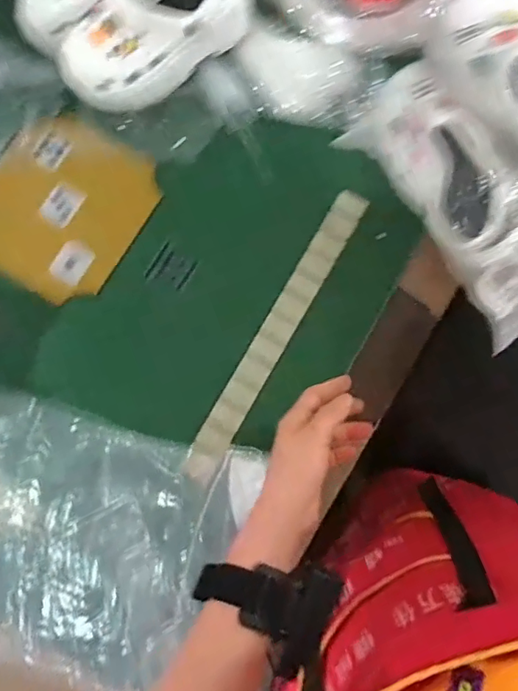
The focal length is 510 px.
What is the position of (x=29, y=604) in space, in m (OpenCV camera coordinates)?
(-0.246, 0.280, 0.684)

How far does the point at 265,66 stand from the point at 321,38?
9.6cm

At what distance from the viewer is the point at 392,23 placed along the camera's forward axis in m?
0.64

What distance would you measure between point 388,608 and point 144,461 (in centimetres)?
32.3

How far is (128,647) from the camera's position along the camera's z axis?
66.0 cm

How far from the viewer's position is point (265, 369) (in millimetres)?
666

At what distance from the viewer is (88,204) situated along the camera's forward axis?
2.465 ft

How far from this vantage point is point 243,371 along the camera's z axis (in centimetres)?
66.4

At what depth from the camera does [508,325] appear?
1.429ft

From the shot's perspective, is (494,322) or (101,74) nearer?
(494,322)

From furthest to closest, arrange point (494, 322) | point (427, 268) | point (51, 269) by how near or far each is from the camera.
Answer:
point (51, 269) > point (427, 268) > point (494, 322)

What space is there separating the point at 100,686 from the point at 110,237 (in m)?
0.55

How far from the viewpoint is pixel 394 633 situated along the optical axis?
43.3 cm

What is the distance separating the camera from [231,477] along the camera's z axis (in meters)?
0.62

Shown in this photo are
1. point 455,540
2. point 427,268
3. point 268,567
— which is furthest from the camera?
point 427,268

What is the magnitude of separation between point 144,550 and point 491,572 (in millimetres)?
389

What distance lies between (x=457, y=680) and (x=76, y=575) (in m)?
0.53

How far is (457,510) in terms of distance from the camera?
586 mm

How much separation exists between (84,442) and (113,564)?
143 millimetres

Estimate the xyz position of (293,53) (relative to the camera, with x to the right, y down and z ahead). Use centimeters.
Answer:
(4.8, -41.3, 66.2)

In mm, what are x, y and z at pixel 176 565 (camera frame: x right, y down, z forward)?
(-84, 241, 655)

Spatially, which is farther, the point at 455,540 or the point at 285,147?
the point at 285,147

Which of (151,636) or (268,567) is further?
(151,636)
